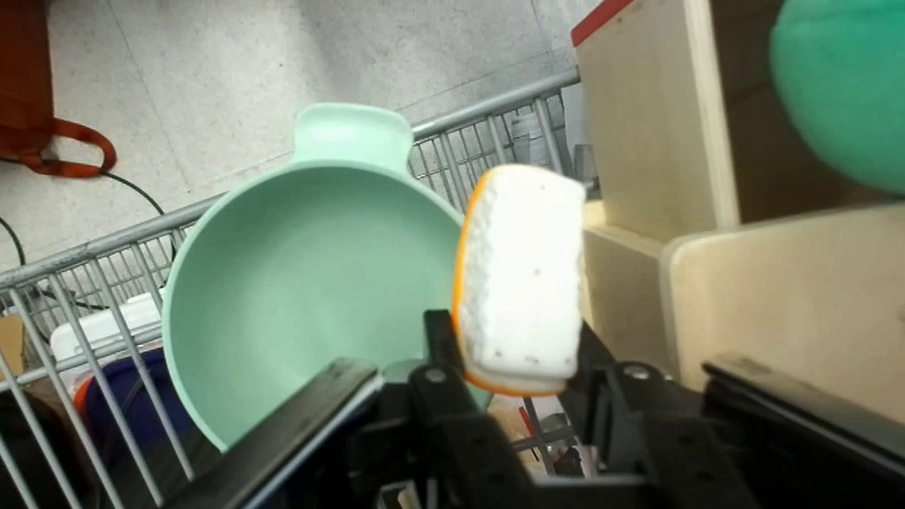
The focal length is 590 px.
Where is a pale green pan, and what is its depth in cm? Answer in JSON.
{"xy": [313, 267], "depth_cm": 23.1}
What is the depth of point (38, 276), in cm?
25.9
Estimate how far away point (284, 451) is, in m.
0.100
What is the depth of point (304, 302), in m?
0.236
